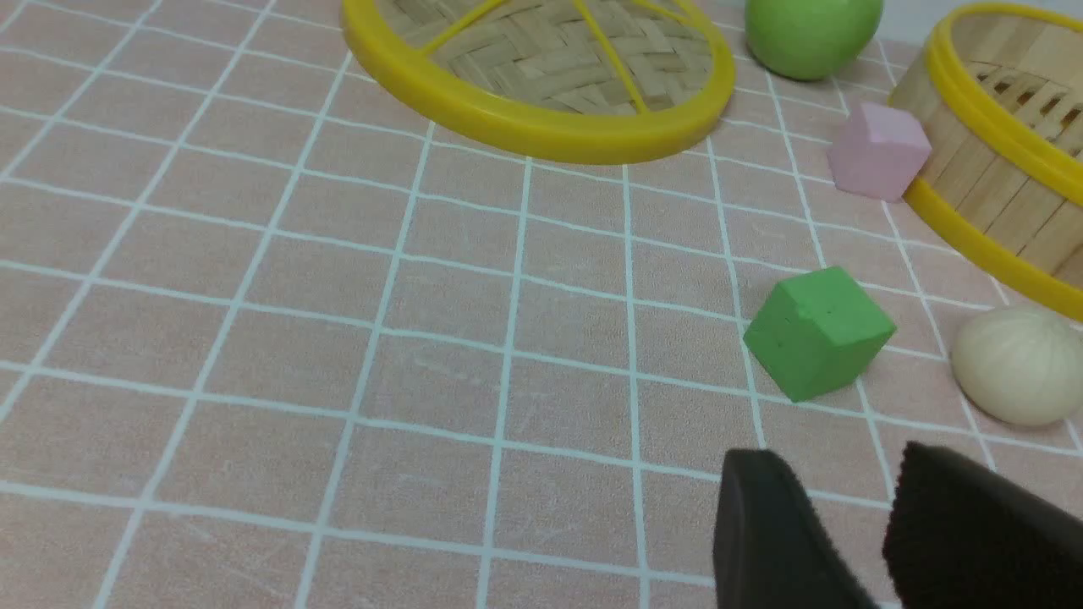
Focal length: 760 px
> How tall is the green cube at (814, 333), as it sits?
Approximately 1.3 inches.
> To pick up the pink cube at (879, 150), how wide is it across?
Approximately 1.7 inches.
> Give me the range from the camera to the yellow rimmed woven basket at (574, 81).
Approximately 14.7 inches.
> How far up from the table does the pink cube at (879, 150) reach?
Approximately 1.4 inches.
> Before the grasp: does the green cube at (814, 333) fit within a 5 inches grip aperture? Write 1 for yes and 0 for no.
1
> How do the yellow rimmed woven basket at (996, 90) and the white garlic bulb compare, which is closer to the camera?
The white garlic bulb.
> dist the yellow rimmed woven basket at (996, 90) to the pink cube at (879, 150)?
Approximately 6.6 inches.
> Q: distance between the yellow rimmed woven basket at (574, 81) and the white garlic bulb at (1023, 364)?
Approximately 9.0 inches.
